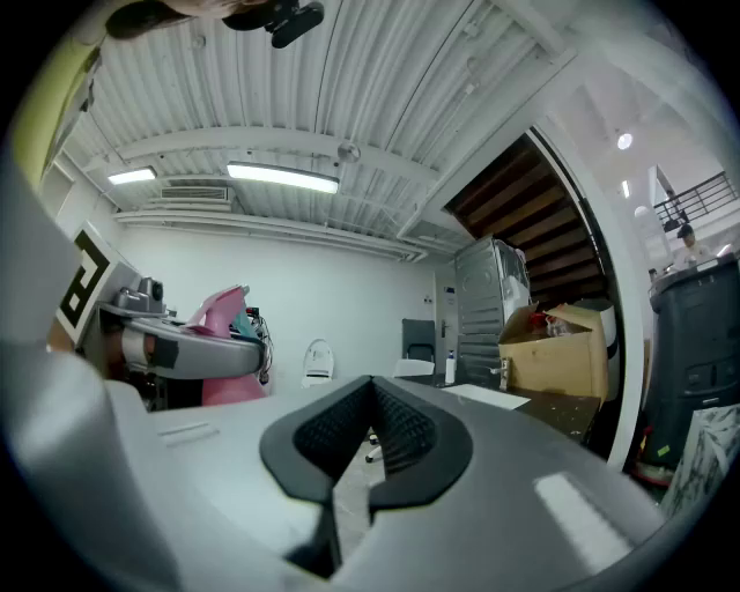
Q1. Depth to pixel column 493, row 305, please. In feet, please. Reply in plain English.
A1. Seen from the camera, pixel column 493, row 305 lies at a depth of 4.0 ft.

Q2. If you stretched a string from pixel column 508, row 214 straight to pixel column 382, row 372, how long would it be? In feet, please. Reply in plain English.
A2. The actual distance between pixel column 508, row 214 and pixel column 382, row 372 is close to 9.1 ft.

Q3. Tell me the distance from the camera to pixel column 508, row 214. In feet, please. Reply in plain English.
A3. The range from the camera to pixel column 508, row 214 is 5.3 ft.

Q4. Pixel column 333, row 369 to pixel column 335, row 244, how far? In feet, please. Reply in plain English.
A4. The direct distance between pixel column 333, row 369 and pixel column 335, row 244 works out to 6.3 ft.

Q5. Which one is closer to the lens, pixel column 382, row 150 or pixel column 335, row 244, in this image? Reply in plain English.
A5. Measured from the camera, the closer of pixel column 382, row 150 and pixel column 335, row 244 is pixel column 382, row 150.

Q6. In this picture, how far from the camera is pixel column 333, row 369? In feet, please. Reply in plain English.
A6. The camera is separated from pixel column 333, row 369 by 7.9 ft.

Q7. Quick one: pixel column 382, row 372 or pixel column 433, row 212, which is farther out from the camera? Reply in plain English.
A7. From the camera's viewpoint, the farther of pixel column 433, row 212 and pixel column 382, row 372 is pixel column 382, row 372.

Q8. How far apart are pixel column 433, row 212 and pixel column 493, row 305 in real space, point to point? In feet, please. Reply in plain English.
A8. The vector from pixel column 433, row 212 to pixel column 493, row 305 has a length of 4.5 ft.

